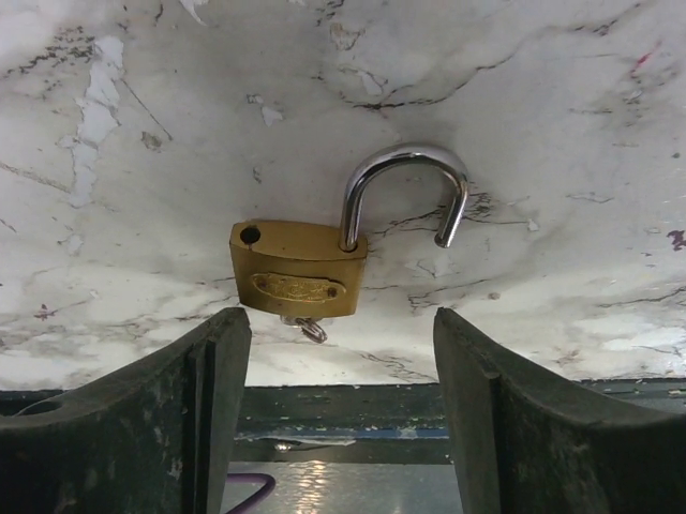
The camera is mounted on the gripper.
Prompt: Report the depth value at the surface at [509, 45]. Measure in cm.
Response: 8.5 centimetres

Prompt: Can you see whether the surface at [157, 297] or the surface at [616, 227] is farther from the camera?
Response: The surface at [157, 297]

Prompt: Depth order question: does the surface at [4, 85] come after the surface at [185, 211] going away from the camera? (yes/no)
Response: No

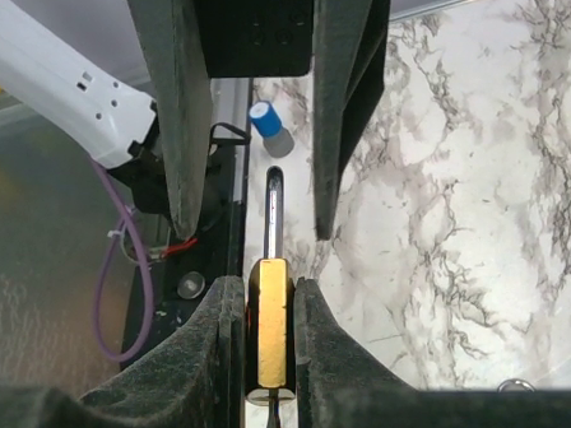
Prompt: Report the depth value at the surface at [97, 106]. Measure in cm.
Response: 46.0 centimetres

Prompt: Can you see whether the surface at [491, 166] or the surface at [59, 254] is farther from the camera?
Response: The surface at [59, 254]

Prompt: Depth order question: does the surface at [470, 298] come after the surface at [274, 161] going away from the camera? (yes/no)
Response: No

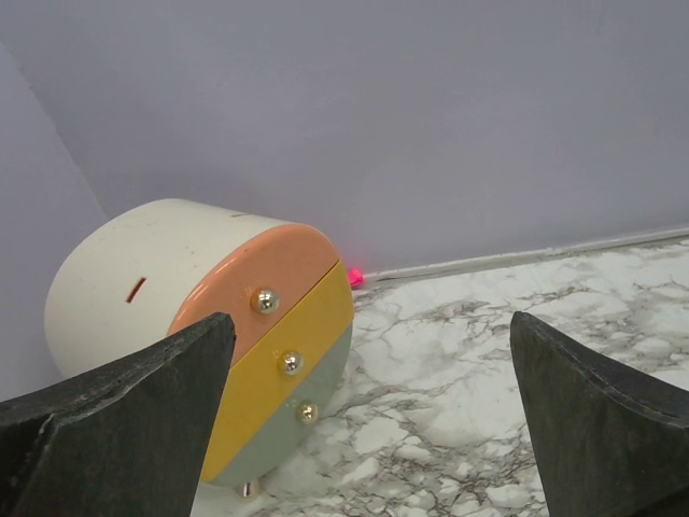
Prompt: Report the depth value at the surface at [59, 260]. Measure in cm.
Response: 56.6 centimetres

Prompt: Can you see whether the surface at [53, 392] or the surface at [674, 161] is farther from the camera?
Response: The surface at [674, 161]

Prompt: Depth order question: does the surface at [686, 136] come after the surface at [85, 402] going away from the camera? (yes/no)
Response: Yes

